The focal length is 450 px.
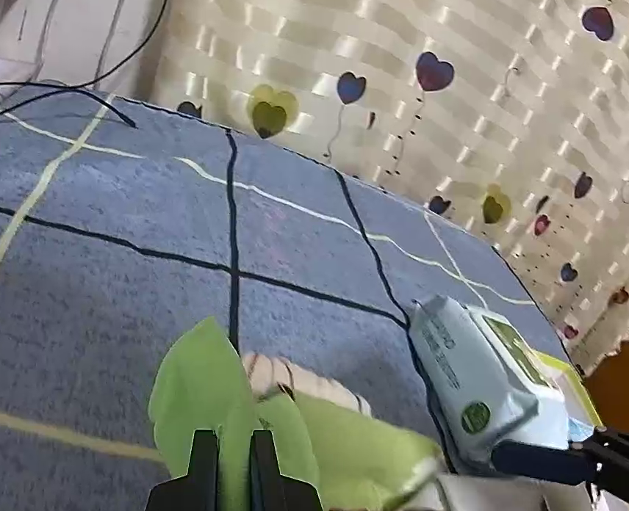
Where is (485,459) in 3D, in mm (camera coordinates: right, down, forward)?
(126, 135, 279)

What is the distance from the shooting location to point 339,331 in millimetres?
344

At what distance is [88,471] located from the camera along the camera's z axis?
0.165 metres

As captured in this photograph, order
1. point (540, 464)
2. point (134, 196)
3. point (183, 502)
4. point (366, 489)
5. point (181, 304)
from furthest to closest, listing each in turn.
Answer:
point (134, 196) → point (181, 304) → point (540, 464) → point (366, 489) → point (183, 502)

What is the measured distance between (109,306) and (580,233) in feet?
3.413

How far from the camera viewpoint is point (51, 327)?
0.706 ft

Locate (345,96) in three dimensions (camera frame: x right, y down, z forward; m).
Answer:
(0.050, -0.223, 0.607)

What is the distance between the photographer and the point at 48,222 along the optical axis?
0.916 feet

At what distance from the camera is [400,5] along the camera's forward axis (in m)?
0.572

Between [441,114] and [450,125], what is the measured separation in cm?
2.4

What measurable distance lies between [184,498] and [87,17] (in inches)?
27.23

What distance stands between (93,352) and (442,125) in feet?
2.200

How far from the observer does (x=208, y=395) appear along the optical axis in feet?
0.379

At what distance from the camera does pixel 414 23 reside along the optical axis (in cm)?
61.3

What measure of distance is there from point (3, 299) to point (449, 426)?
0.317m

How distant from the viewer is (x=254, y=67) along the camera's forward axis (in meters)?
0.581

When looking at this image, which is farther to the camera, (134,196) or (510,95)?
(510,95)

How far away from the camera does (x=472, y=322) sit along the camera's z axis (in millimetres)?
346

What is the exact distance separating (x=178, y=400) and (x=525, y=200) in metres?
0.833

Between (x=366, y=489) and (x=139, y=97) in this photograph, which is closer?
(x=366, y=489)

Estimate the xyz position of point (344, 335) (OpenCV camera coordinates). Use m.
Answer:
(0.024, 0.061, 0.343)

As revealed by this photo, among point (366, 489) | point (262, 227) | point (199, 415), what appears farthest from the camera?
point (262, 227)

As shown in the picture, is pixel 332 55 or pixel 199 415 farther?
pixel 332 55
